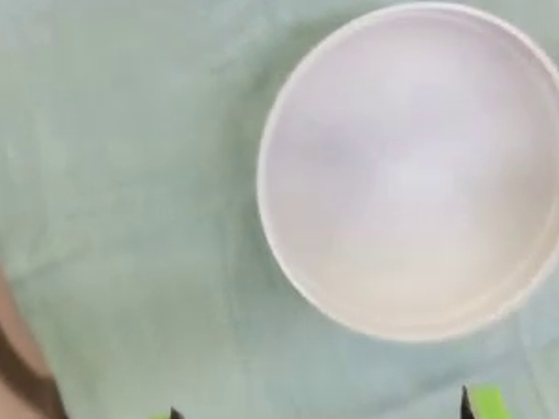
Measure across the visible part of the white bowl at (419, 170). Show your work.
True size: about 12.9 cm
Opposite edges: (421, 2), (421, 341)
Size in pixels = 341 - 2 = 339 px
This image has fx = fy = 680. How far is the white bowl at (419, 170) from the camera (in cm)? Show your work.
Distance = focal length * true size / size in pixels = 680 * 12.9 / 339 = 25.9 cm
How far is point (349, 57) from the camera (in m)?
0.25
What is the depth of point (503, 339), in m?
0.30
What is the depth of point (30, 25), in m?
0.23
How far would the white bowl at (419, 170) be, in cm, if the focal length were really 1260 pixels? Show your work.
Distance = focal length * true size / size in pixels = 1260 * 12.9 / 339 = 47.9 cm
